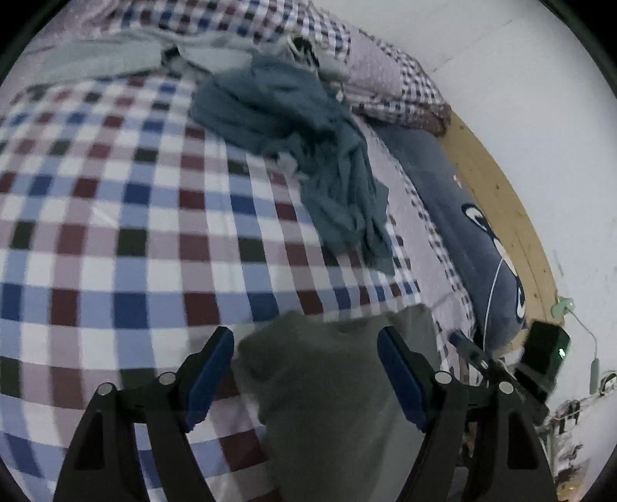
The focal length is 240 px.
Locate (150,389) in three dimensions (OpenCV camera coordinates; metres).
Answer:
(-0.053, 0.042, 0.061)

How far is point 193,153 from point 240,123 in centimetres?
6.0

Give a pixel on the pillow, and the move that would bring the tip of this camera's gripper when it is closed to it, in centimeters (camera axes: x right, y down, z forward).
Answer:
(455, 216), offset (50.6, -20.4, 53.0)

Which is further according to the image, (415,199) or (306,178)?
(415,199)

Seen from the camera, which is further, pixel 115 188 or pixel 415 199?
pixel 415 199

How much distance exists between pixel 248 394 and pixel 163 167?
201 millimetres

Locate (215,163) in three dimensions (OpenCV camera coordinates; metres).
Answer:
(-0.089, -0.106, 0.213)

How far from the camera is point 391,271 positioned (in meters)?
0.365

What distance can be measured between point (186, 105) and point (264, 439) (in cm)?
35.2

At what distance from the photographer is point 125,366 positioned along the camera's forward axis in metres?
0.100

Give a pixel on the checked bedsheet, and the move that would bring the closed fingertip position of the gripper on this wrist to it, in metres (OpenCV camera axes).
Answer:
[116, 232], offset (-0.133, -0.060, -0.002)

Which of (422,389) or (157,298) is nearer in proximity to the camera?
(422,389)

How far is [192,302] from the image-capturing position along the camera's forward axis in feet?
0.481

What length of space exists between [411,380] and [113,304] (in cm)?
16.2

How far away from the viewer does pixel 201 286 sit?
0.156 m

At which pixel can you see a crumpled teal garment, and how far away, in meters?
(309,147), 0.263 meters

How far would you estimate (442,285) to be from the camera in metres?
0.523

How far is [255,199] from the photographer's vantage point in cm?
22.4

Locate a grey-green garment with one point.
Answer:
(332, 386)

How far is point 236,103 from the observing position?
0.637ft

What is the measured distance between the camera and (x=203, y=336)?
5.55 inches
